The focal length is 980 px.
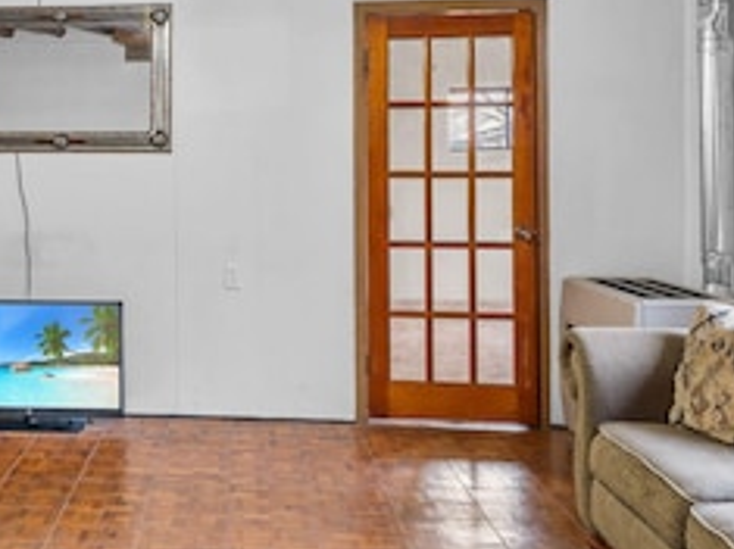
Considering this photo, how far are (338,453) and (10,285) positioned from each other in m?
1.91

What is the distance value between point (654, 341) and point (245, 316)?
85.7 inches

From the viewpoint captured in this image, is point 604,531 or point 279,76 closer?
point 604,531

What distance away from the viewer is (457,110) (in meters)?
5.11

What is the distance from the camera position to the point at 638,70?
17.0ft

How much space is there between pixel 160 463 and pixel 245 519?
0.77 m

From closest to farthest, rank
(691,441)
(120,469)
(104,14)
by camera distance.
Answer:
(691,441) < (120,469) < (104,14)

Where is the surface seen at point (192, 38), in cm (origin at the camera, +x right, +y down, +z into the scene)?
(-90, -121, 493)

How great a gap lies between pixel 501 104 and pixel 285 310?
1.50 meters

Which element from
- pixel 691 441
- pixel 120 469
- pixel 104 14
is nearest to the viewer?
pixel 691 441

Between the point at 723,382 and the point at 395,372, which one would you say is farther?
the point at 395,372

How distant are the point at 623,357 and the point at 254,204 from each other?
215 centimetres

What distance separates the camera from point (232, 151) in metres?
4.99

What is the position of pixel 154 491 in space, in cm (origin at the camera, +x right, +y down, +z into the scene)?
(-84, 86, 385)

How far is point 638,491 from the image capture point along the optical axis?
3.02 m

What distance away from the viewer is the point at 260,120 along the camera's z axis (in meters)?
4.99

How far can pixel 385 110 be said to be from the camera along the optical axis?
507cm

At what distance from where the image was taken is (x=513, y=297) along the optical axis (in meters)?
5.22

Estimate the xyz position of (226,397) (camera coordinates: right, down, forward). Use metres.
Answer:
(-0.74, 0.64, 5.10)

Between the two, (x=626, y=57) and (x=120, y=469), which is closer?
(x=120, y=469)

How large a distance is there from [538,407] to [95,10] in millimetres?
3005

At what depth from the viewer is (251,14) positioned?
4.95 m

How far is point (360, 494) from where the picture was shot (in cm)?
398
